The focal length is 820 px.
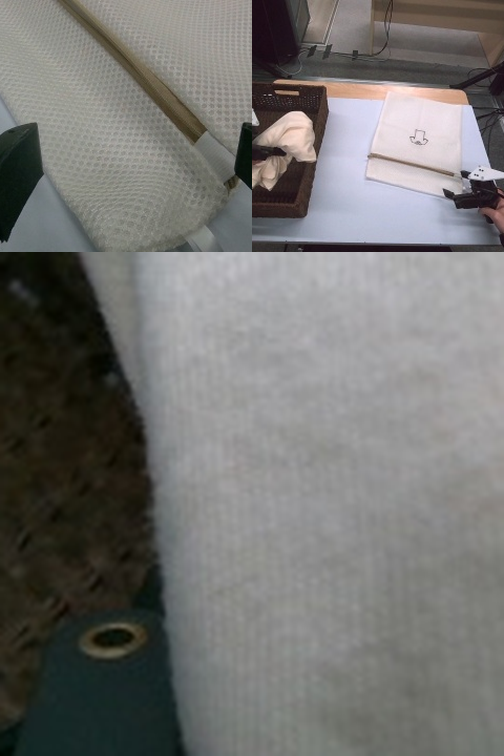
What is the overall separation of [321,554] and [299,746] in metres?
0.015

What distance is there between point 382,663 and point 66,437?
215 millimetres

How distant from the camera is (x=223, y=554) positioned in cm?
6.6

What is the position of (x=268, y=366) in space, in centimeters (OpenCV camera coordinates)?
(0.2, -1.1, 6.4)

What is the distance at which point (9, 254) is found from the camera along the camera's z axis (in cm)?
27.6

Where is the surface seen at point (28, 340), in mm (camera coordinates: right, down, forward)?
(-72, -53, 274)

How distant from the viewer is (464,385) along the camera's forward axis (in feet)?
0.188

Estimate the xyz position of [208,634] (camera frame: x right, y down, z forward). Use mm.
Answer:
(-3, 10, 67)

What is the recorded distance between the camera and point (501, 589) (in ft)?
0.185

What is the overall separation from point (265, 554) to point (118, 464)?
0.201 m

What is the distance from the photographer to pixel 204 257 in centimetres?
6.6

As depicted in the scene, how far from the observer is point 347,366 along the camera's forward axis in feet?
0.200

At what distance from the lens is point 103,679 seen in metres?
0.084

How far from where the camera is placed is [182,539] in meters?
0.068

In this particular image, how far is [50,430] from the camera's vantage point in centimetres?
26.3

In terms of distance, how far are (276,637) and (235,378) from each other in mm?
21
